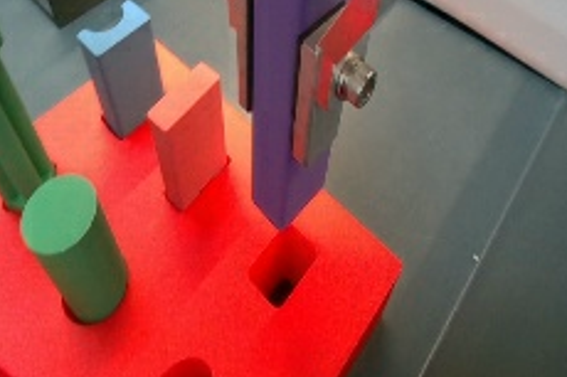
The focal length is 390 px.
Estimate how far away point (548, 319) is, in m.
0.167
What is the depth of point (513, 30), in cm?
6.1
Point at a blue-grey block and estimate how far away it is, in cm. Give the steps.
Location: (122, 65)
Opposite edges: (94, 79), (155, 59)
Size in the image = √((155 − 94)² + (79 − 59)²) = 64 px
Actual size ≈ 3.8 cm
Depth = focal length × actual size / size in the image = 390 × 3.8 / 64 = 23.2 cm
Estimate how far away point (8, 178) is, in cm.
21.4
